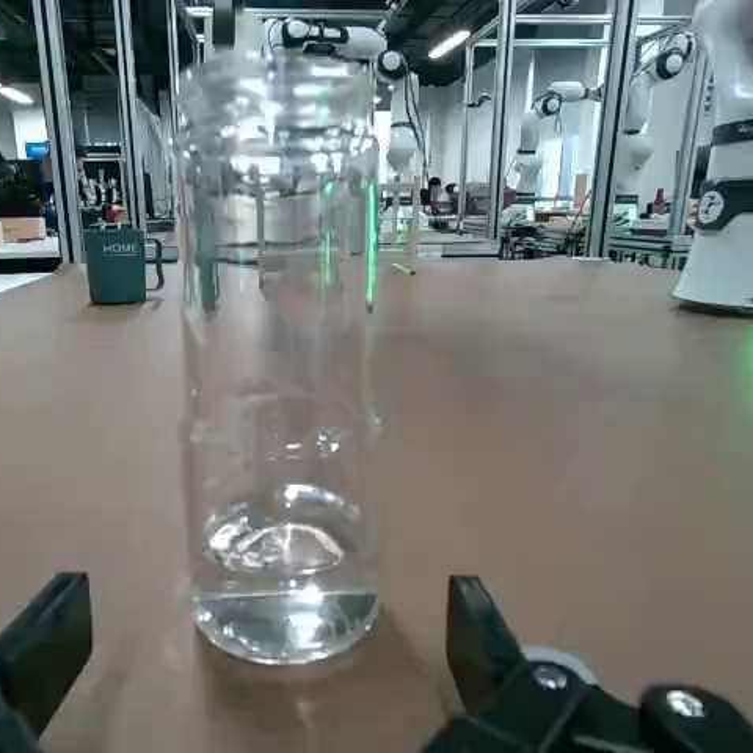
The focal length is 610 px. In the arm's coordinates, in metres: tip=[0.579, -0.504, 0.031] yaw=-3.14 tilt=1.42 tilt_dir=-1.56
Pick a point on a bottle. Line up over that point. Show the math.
Bottle: at (276, 141)
Going straight down, the gripper lands at: (279, 697)
Gap right in the picture ≈ 0.004 m
Gap up in the picture ≈ 0.018 m
Picture right, in the arm's axes = (cos(yaw), sin(yaw)) = (cos(-3.14), sin(-3.14)) = (-1.000, -0.002)
Picture up, in the arm's axes = (-sin(yaw), cos(yaw)) = (0.002, -1.000)
Move = gap right × picture right + gap up × picture up = 0.004 × (-1.000, -0.002) + 0.018 × (0.002, -1.000) = (-0.004, -0.018) m
Target = tip + move = (0.579, -0.504) + (-0.004, -0.018) = (0.575, -0.522) m
Distance to move = √((-0.004)² + (-0.018)²) = 0.018 m
Lined up before the move (within 0.02 m)? 0.018 < 0.02, so yes
